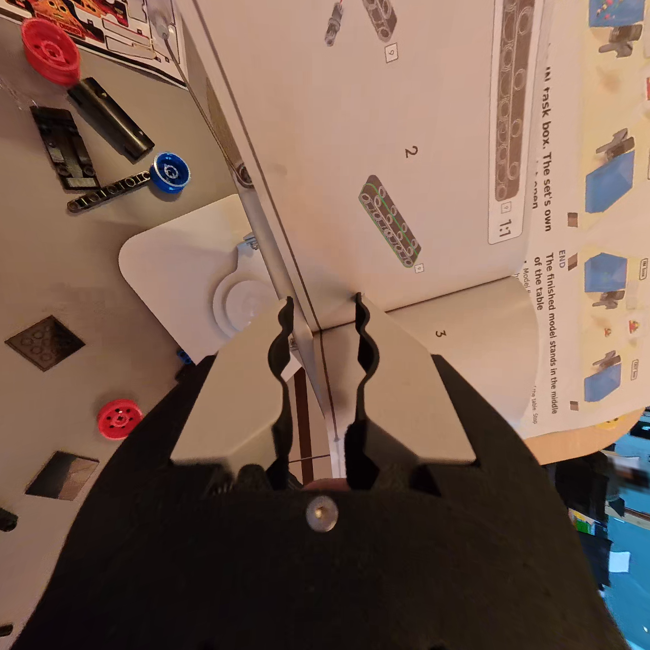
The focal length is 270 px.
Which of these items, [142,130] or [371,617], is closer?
[371,617]

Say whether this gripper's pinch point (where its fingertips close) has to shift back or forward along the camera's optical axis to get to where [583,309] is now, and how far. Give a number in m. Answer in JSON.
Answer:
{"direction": "forward", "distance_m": 0.022}

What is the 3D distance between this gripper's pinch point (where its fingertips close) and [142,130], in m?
0.249

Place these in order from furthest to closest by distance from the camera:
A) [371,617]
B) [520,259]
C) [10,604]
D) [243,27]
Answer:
[10,604] → [520,259] → [243,27] → [371,617]

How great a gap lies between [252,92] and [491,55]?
101 mm

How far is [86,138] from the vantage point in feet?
0.743

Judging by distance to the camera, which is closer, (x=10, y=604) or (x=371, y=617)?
(x=371, y=617)

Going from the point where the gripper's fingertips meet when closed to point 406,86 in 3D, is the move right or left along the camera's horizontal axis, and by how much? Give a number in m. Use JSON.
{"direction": "right", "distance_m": 0.034}

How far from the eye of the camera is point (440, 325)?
5.89 inches

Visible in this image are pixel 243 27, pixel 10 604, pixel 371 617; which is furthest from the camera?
pixel 10 604

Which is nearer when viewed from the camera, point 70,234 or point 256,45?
point 256,45

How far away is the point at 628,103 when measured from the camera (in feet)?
0.452

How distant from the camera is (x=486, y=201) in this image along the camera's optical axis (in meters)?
0.133

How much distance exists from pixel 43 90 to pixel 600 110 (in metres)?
0.369

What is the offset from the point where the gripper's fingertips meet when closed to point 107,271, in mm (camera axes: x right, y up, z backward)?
(-192, 32, -88)

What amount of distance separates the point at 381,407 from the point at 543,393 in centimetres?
18.8

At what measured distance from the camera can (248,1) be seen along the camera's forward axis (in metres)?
0.104

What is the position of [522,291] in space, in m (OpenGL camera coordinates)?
(0.111, 0.019, -0.153)

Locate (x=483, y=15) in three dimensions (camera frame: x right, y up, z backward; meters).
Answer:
(0.063, 0.123, -0.109)

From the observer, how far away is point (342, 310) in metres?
0.153

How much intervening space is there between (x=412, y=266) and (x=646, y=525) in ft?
24.100

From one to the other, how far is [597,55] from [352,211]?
0.139 metres

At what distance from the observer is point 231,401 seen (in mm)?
76

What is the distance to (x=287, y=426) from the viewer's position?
0.077m

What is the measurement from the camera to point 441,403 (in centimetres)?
7.6

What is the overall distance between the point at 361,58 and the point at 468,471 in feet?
0.494

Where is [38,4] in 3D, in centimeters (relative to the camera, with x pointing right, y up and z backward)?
(-21.5, 24.0, -20.5)
